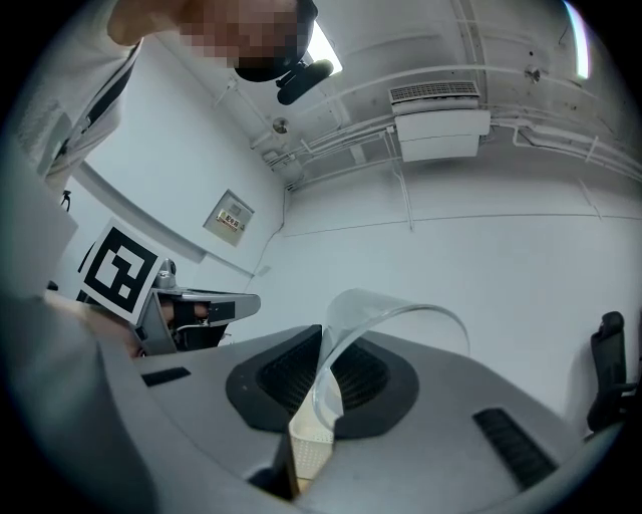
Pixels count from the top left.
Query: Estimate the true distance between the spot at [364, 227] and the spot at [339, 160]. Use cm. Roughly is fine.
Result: 129 centimeters
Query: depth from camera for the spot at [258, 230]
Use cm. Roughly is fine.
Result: 196 centimeters
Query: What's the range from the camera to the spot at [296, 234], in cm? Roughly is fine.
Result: 202 centimeters
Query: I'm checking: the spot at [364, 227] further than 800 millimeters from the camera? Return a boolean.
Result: True
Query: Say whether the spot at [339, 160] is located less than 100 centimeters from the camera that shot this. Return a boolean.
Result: False
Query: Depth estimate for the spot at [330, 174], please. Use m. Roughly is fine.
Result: 2.05 meters
